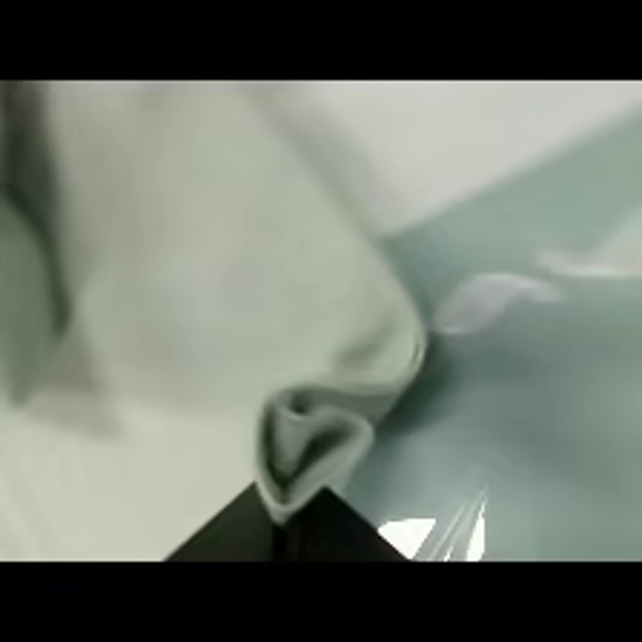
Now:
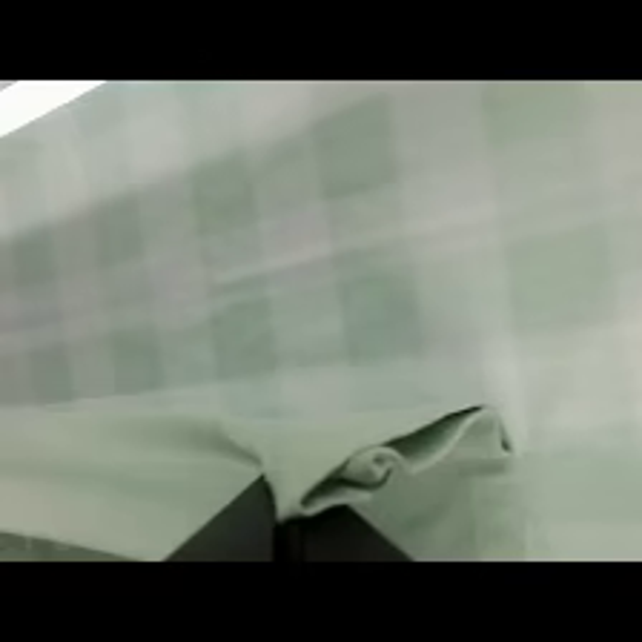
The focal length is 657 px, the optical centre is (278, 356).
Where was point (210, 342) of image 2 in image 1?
out of view
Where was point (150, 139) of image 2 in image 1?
out of view
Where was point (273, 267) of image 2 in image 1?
out of view
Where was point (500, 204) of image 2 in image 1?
out of view
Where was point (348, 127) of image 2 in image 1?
out of view
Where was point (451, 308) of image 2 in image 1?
out of view
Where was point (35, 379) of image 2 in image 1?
out of view
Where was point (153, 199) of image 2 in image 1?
out of view
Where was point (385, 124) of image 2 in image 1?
out of view
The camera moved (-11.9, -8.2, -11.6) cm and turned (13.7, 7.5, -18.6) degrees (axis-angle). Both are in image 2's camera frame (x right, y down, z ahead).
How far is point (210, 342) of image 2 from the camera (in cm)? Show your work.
Same point in image 1: out of view, so can't triangulate
Depth ≈ 36.4 cm
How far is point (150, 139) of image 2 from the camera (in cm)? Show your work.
Same point in image 1: out of view, so can't triangulate
Depth ≈ 37.5 cm
